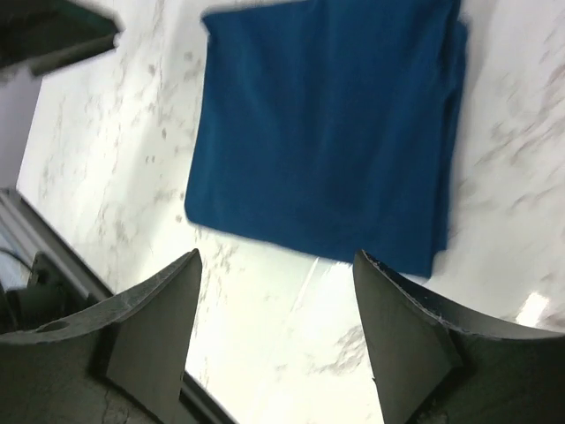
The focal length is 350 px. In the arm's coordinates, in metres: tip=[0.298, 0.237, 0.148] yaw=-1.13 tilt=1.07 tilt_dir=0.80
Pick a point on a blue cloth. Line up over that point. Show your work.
Blue cloth: at (324, 147)
Where the gripper would land: (374, 253)
Offset right in the picture ≈ -0.031 m
Offset up in the picture ≈ 0.083 m
Picture right, in the arm's axes = (cos(yaw), sin(yaw)) = (cos(-1.13), sin(-1.13)) = (0.427, -0.904)
Picture up, in the arm's axes = (-sin(yaw), cos(yaw)) = (0.904, 0.427)
Move = offset right × picture right + offset up × picture up = -0.031 × (0.427, -0.904) + 0.083 × (0.904, 0.427) = (0.062, 0.063) m
Goal = tip + move = (0.298, 0.237) + (0.062, 0.063) = (0.360, 0.300) m
Distance to move = √(0.062² + 0.063²) = 0.088 m
Lined up before the move (within 0.02 m)? 0.088 ≥ 0.02, so no
